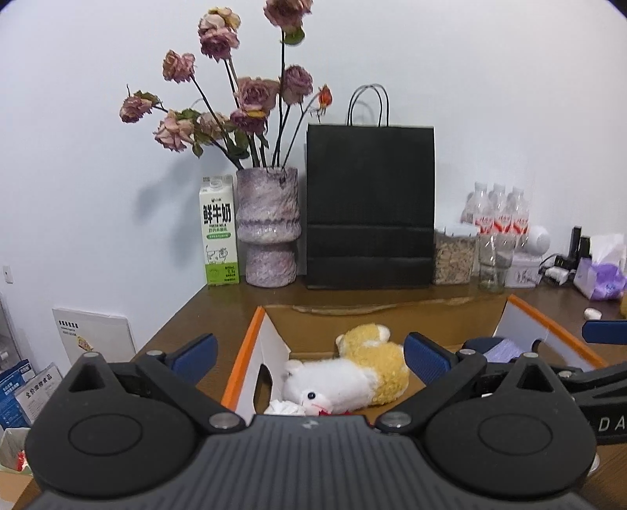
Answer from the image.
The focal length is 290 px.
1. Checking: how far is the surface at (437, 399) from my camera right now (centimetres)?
6.7
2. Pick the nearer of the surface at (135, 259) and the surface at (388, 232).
surface at (388, 232)
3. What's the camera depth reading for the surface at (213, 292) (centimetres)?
57.6
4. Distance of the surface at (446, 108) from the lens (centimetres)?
58.0
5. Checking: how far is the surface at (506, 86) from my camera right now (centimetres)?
54.2
